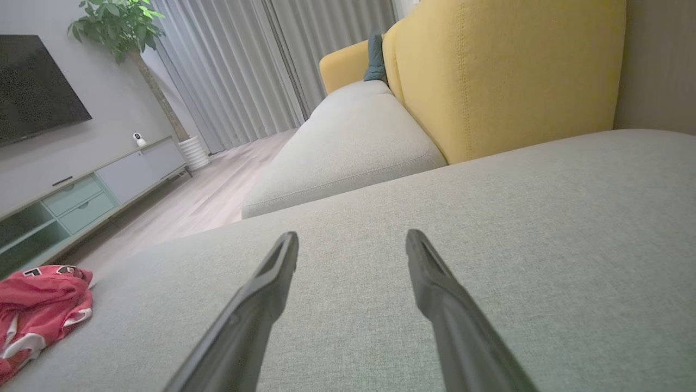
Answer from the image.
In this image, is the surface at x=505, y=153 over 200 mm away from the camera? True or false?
True.
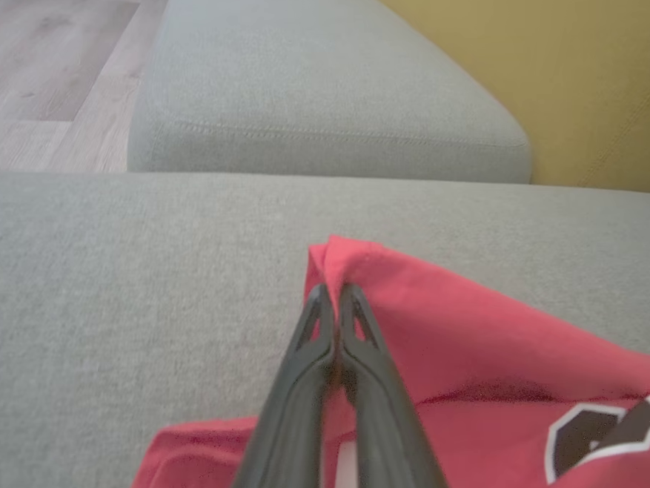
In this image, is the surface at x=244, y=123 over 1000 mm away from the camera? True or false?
False.
